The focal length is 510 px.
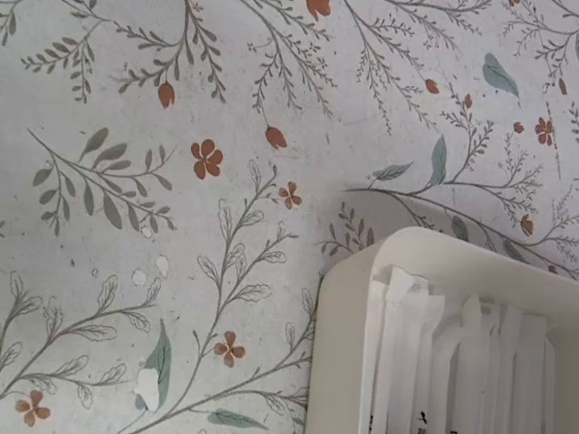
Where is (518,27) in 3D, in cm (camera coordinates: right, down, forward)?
(12.9, -10.2, 37.2)

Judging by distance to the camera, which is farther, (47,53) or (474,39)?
(474,39)

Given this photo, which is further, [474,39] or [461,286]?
[474,39]

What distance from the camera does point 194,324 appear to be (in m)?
0.209

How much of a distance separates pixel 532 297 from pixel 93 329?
224 millimetres

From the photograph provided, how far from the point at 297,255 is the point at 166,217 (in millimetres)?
66

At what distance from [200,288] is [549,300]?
189mm

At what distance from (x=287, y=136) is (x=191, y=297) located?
8.9cm

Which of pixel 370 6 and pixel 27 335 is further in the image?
pixel 370 6

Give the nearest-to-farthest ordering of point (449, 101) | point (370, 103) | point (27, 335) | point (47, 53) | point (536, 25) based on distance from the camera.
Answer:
point (27, 335) < point (47, 53) < point (370, 103) < point (449, 101) < point (536, 25)

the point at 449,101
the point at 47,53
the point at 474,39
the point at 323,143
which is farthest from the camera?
the point at 474,39

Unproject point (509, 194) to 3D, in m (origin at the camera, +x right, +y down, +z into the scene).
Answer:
(0.120, -0.009, 0.340)

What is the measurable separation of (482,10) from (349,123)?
128 mm

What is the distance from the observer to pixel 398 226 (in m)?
0.285

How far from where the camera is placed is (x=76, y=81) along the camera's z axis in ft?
0.662

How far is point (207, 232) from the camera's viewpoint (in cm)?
22.1

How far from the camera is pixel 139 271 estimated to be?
0.655 feet

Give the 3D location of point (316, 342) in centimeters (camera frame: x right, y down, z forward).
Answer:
(1.0, 5.4, 23.7)

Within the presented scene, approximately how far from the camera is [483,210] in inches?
12.74

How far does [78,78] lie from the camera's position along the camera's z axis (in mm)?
203

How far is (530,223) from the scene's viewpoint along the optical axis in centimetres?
34.5

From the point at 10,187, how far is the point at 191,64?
0.317ft

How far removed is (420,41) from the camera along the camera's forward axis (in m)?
0.321
